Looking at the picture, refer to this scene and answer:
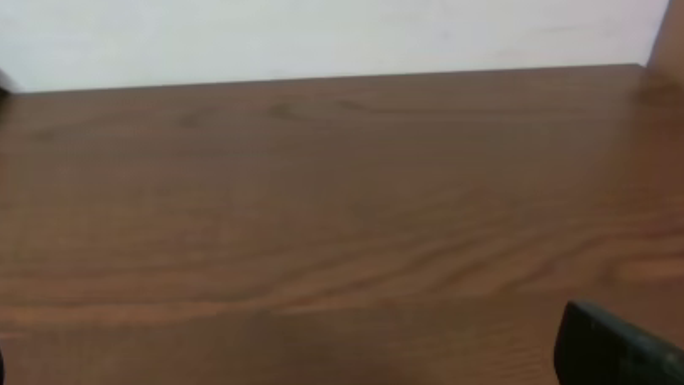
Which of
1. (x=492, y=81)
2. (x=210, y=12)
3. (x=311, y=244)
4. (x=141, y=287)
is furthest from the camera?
(x=492, y=81)

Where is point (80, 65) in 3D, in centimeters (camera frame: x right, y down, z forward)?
(-27.0, -13.1, 52.9)

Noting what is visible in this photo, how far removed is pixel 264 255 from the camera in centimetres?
35.7

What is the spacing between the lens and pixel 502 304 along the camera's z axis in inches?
13.39

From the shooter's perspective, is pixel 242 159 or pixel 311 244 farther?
pixel 242 159

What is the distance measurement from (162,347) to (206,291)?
0.05 meters

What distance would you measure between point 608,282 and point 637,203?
0.342 feet

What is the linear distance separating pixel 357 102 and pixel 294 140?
0.10 m

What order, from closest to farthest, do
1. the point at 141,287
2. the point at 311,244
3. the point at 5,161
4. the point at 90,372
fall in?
the point at 90,372 → the point at 141,287 → the point at 311,244 → the point at 5,161

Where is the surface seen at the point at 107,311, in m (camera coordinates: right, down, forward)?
(-0.136, 0.069, 0.306)

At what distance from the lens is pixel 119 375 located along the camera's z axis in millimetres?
273

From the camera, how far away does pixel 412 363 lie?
0.981ft

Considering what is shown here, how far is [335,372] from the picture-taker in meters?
0.29

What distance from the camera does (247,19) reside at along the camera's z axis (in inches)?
21.22

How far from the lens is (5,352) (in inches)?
10.88

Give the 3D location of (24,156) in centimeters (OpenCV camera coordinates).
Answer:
(-26.8, -3.0, 43.0)

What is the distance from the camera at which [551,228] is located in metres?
0.41

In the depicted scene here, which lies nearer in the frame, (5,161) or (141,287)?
(141,287)

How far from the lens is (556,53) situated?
0.64 metres

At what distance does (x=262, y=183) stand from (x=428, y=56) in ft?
0.90

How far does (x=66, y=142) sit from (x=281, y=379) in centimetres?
30.4

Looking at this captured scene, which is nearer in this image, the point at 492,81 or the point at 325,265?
the point at 325,265

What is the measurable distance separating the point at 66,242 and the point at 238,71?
28.4 cm
